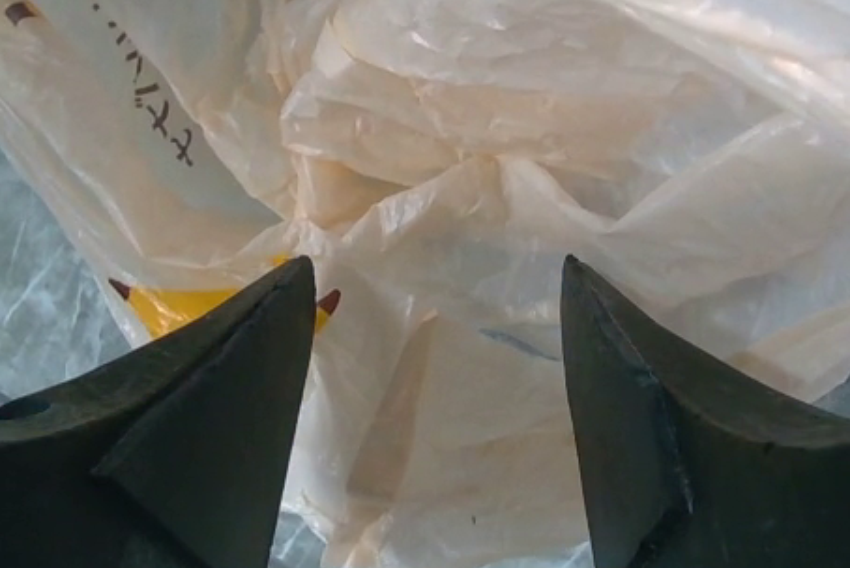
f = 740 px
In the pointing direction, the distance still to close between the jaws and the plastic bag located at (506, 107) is 2.8 centimeters.
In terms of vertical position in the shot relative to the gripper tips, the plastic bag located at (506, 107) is further up.
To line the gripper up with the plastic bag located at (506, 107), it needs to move 1.5 centimeters right.
